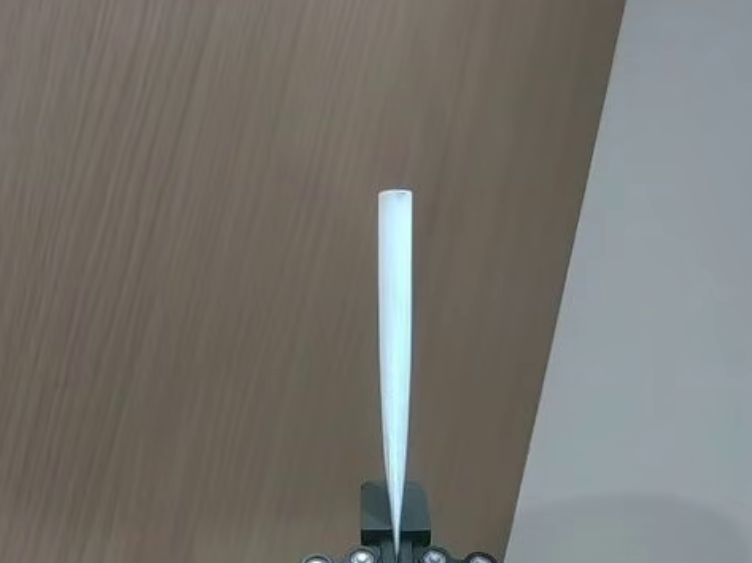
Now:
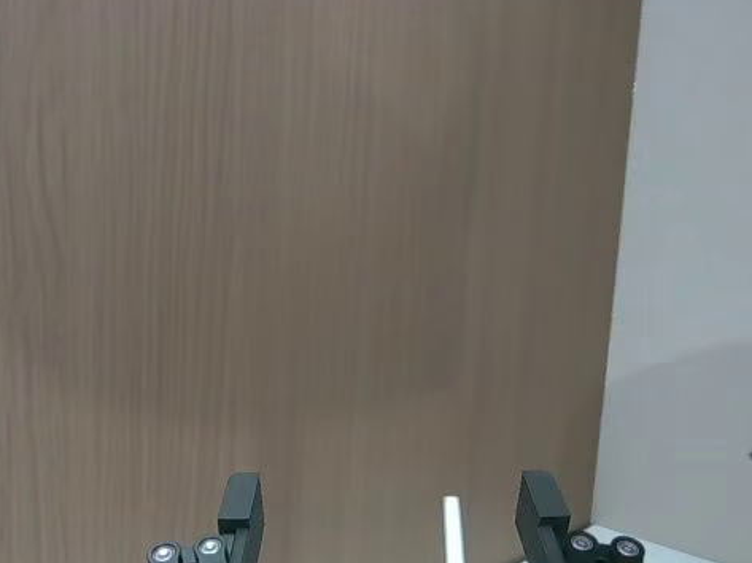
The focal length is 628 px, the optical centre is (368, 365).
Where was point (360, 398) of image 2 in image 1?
[259, 507]
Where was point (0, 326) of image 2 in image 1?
out of view
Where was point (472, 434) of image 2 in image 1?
hidden
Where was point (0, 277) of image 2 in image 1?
out of view
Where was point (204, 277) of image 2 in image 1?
[102, 356]
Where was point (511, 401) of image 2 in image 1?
hidden
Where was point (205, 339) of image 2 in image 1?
[90, 426]
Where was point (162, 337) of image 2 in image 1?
[37, 420]
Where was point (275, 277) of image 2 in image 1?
[186, 365]
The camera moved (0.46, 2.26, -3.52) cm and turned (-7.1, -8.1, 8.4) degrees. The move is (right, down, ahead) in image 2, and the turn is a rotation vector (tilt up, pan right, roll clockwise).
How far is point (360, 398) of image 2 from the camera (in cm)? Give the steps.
Match in image 1: (259, 507)
Lens distortion: small
With the camera's turn undone = (259, 507) rotated by (7.1, 8.1, -8.4) degrees = (365, 433)
Parallax in y = 433 - 398 = 35 px
Pixels from centre = 433 - 365 = 68 px
Depth = (focal length * move down - pixels from centre * move ahead) / parallax = (628 * 2.26 - 68 * (-3.52)) / 35 = (1419.28 - (-239.36)) / 35 = 1658.64 / 35 = 47.4 cm
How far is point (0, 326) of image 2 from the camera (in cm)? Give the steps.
Match in image 1: out of view, so can't triangulate
Depth ~ 28.5 cm
